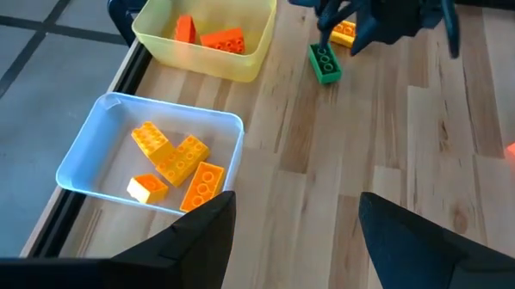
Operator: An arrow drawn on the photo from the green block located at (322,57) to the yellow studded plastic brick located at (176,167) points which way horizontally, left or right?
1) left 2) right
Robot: 1
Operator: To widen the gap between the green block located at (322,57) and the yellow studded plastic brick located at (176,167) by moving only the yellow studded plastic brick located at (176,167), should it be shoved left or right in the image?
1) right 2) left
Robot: 2
